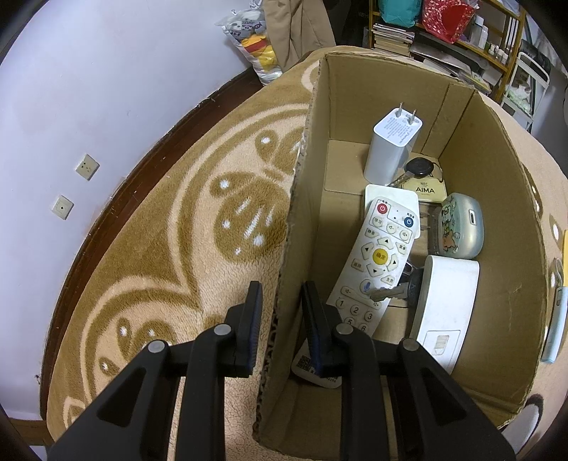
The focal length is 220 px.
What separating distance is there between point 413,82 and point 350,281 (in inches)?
6.76

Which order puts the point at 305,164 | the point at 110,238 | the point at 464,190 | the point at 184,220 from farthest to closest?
the point at 110,238 → the point at 184,220 → the point at 464,190 → the point at 305,164

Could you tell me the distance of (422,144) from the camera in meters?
0.186

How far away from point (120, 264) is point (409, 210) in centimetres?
31.8

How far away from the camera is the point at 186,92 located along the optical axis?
0.804 metres

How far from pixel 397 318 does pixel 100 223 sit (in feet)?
3.726

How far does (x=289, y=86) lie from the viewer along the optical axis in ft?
1.008

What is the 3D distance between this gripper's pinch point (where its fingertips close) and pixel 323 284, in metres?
0.054

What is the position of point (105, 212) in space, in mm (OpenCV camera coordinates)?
(-821, -88, 776)

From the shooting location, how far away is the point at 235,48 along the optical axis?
0.813 m

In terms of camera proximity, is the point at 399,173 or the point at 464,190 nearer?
the point at 464,190

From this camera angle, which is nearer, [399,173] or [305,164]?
[305,164]

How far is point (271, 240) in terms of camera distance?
7.92 inches

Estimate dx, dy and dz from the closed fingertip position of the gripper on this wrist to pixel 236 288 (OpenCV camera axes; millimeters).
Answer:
(-40, 16, 59)

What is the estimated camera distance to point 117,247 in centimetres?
23.6

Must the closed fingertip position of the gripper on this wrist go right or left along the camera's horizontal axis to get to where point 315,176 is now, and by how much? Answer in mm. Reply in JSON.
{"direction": "right", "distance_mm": 22}

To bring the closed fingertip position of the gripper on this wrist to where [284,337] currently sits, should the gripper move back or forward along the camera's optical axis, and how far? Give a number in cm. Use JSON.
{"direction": "back", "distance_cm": 3.4}

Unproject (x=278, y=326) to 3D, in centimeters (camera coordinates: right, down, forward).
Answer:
(-0.1, 3.7, 7.9)

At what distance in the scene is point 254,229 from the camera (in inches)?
8.25

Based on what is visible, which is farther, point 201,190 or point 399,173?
point 201,190

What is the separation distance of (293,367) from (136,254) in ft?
0.713

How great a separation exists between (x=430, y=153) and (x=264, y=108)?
234mm

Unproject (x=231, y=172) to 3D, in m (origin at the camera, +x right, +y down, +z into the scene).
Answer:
(-0.058, -0.069, 0.245)

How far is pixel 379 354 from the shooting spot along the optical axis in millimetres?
64

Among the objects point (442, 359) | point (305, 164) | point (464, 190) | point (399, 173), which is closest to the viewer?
point (305, 164)

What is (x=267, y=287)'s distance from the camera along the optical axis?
0.602ft

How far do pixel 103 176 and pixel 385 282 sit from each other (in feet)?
3.448
